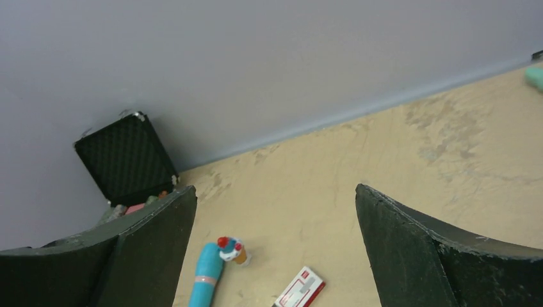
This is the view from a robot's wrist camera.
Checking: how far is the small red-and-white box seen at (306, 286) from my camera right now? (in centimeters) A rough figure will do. 39 centimeters
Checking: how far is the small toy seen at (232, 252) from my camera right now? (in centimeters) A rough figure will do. 45 centimeters
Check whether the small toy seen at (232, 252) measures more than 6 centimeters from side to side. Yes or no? no
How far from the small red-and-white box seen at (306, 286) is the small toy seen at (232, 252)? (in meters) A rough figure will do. 0.13 meters
